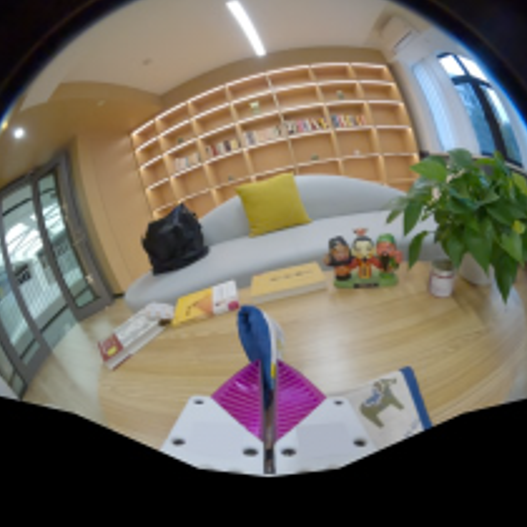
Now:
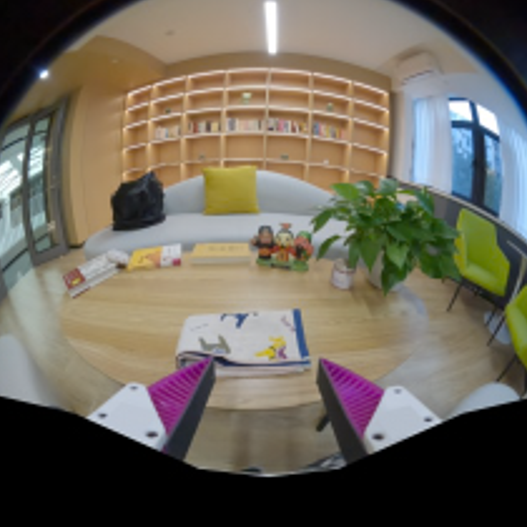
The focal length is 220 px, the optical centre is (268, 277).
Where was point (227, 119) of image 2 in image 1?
[243, 133]
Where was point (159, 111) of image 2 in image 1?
[171, 143]
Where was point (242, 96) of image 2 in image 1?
[250, 107]
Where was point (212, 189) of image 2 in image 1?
[252, 207]
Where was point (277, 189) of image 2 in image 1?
[321, 191]
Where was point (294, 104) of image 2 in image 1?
[305, 101]
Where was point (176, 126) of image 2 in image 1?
[194, 153]
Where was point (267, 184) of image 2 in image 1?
[309, 188]
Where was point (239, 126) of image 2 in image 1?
[259, 138]
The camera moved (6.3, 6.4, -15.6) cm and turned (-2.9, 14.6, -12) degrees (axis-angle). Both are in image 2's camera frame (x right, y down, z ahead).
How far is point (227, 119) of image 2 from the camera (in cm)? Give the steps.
Same point in image 1: (243, 133)
Lens distortion: too large to triangulate
Depth by eye: about 231.7 cm
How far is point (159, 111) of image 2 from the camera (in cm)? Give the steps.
Same point in image 1: (171, 143)
Lens distortion: too large to triangulate
Depth by eye: about 211.4 cm
